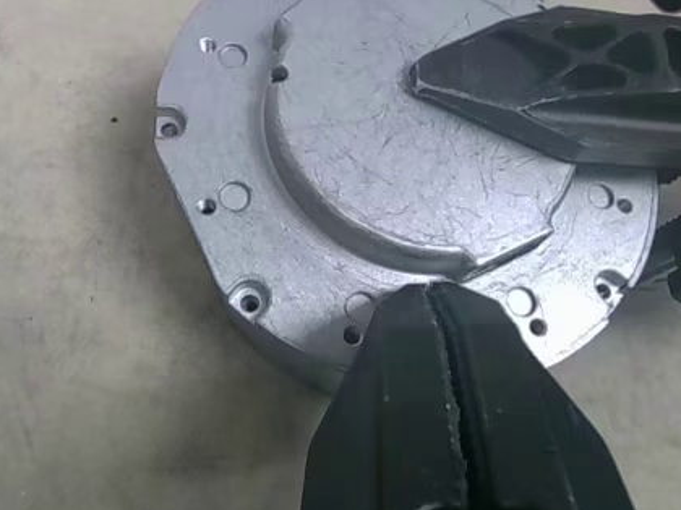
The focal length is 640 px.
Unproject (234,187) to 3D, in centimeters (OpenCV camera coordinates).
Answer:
(-1.7, -1.1, 10.5)

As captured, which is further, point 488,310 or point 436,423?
point 488,310

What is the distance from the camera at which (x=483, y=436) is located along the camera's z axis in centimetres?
6.1

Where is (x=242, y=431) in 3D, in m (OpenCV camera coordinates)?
(-0.015, 0.028, 0.102)

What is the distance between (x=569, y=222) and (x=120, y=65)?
9.9 cm

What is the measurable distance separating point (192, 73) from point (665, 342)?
11.9cm

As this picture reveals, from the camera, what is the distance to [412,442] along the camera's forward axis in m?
0.060

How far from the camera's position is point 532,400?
65 mm

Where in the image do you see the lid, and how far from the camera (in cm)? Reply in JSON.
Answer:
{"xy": [373, 149], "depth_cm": 10.3}

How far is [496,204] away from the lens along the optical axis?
0.102 meters

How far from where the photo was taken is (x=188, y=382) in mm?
103

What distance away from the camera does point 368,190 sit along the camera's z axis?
0.100 meters

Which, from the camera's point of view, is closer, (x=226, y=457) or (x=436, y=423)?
(x=436, y=423)

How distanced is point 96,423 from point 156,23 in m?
0.098

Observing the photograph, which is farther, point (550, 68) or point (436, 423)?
point (550, 68)

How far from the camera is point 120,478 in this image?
92 mm

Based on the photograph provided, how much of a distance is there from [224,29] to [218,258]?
0.149 ft

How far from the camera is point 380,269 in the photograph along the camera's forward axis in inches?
4.00
